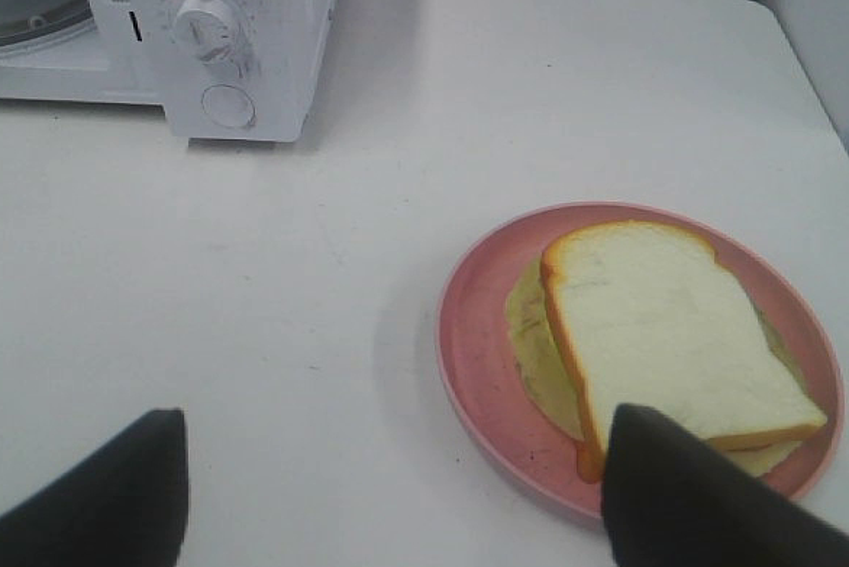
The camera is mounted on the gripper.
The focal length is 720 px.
how much do we shift the wrist sideways to center the fingers on the pink round plate near (x=473, y=358)
I need it in inches. A rough figure will do.
Answer: right 2
The pink round plate near (x=473, y=358): how far in front of the fingers, along the direction the hand points? I need it in inches. A rough figure will do. Just the number.
Answer: 10
What's the sideways correction so the jaws line up with the sandwich near (x=665, y=350)? I need it in inches. A rough figure will do.
Answer: right 5
